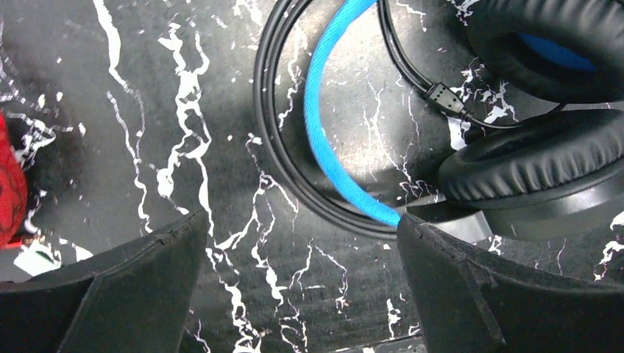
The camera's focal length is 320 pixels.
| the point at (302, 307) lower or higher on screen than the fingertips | lower |
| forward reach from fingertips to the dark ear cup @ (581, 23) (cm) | 5.7 |
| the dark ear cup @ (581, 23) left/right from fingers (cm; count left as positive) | -12.2 |
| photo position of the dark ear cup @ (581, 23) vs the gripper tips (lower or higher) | higher |
